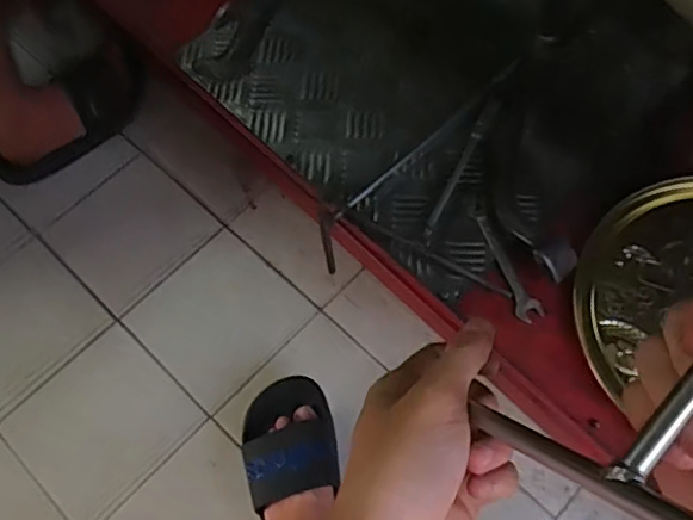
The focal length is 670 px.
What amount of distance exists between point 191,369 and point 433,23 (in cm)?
53.9

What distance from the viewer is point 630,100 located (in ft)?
2.168

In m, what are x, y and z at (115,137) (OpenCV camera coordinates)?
(-0.365, -0.194, 1.092)

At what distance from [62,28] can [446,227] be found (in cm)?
93.9

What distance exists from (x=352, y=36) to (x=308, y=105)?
3.87 inches

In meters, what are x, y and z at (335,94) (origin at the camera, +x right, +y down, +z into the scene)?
(-0.010, -0.167, 0.685)

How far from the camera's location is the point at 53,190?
1.063 meters

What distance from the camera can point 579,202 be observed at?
618mm

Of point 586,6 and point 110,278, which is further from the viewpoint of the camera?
point 110,278

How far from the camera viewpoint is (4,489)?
87.9 centimetres

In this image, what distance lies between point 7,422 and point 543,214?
0.744 m

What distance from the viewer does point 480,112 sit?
2.160ft

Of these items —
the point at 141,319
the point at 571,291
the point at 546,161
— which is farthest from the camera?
the point at 141,319

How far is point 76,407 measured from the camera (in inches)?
36.32

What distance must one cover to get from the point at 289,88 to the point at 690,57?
1.336 ft

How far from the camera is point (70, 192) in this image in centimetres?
106.2

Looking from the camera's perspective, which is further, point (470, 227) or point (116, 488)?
point (116, 488)

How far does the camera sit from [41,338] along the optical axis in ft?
3.148

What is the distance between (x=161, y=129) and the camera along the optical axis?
1096 mm

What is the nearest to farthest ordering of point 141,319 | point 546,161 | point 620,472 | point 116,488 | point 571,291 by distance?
point 620,472
point 571,291
point 546,161
point 116,488
point 141,319

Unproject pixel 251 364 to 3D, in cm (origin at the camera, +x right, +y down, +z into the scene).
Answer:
(-12.6, 13.9, 90.5)

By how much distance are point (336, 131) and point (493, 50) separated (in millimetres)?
184

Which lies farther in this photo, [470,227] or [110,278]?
[110,278]
